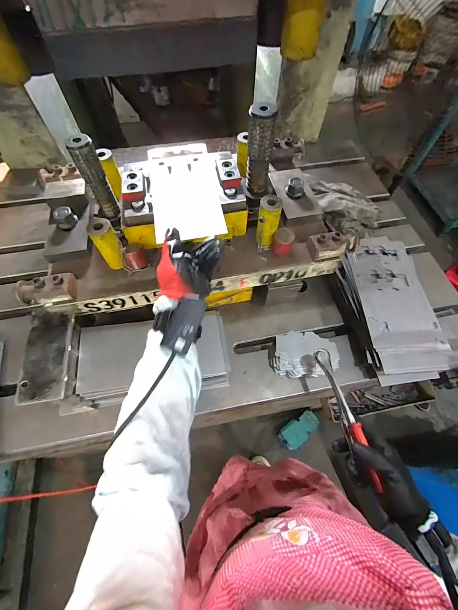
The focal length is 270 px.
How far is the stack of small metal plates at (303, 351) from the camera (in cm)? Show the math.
Edges: (271, 358), (339, 358)
Actual size parallel to the image plane ≈ 13.7 cm
Apparent size = 339 − 271 = 68 px
Distance = focal length × actual size ÷ apparent size = 270 × 13.7 ÷ 68 = 54.4 cm
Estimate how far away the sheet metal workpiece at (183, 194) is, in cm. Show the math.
Edges: (179, 145), (194, 240)
Actual size parallel to the image plane ≈ 18.3 cm
Apparent size = √((194 − 179)² + (240 − 145)²) = 96 px
Distance = focal length × actual size ÷ apparent size = 270 × 18.3 ÷ 96 = 51.5 cm
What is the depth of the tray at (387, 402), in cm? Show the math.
Edges: (328, 407), (435, 389)
Actual size parallel to the image plane ≈ 31.7 cm
Apparent size = √((435 − 328)² + (407 − 389)²) = 109 px
Distance = focal length × actual size ÷ apparent size = 270 × 31.7 ÷ 109 = 78.5 cm
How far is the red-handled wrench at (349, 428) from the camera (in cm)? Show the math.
Edges: (321, 349), (379, 494)
Actual size parallel to the image plane ≈ 24.9 cm
Apparent size = √((379 − 321)² + (494 − 349)²) = 156 px
Distance = focal length × actual size ÷ apparent size = 270 × 24.9 ÷ 156 = 43.1 cm
